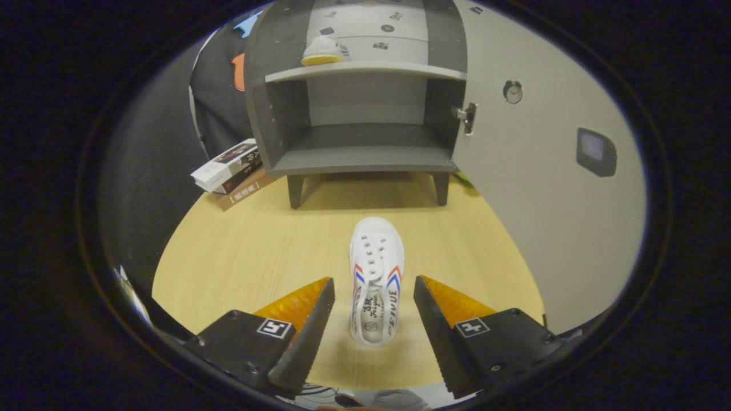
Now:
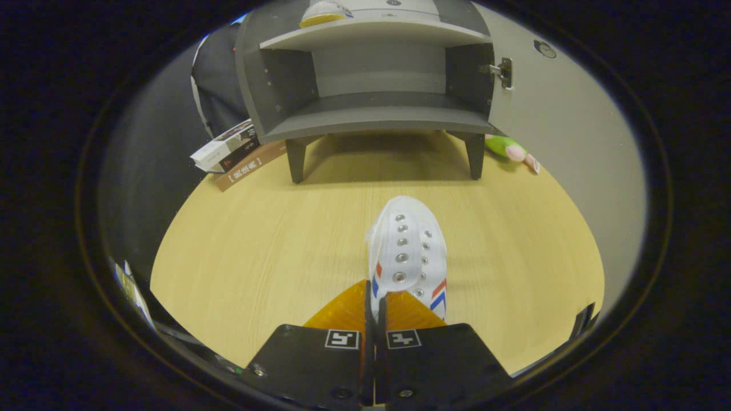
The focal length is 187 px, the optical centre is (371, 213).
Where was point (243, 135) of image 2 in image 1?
[243, 159]
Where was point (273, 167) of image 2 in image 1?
[270, 191]
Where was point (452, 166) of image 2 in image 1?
[423, 193]
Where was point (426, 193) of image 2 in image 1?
[400, 218]
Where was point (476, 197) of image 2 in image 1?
[441, 221]
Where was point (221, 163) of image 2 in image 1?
[224, 185]
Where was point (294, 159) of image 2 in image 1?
[293, 189]
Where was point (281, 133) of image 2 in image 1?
[284, 169]
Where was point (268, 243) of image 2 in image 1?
[276, 258]
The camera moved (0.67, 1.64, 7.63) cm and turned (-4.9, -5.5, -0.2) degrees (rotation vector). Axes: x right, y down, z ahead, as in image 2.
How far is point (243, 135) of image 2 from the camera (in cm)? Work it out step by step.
In image 1: (243, 159)
Lens distortion: too large to triangulate
Depth: about 32.0 cm
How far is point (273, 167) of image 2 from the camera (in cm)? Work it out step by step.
In image 1: (270, 191)
Lens distortion: too large to triangulate
Depth: about 37.3 cm
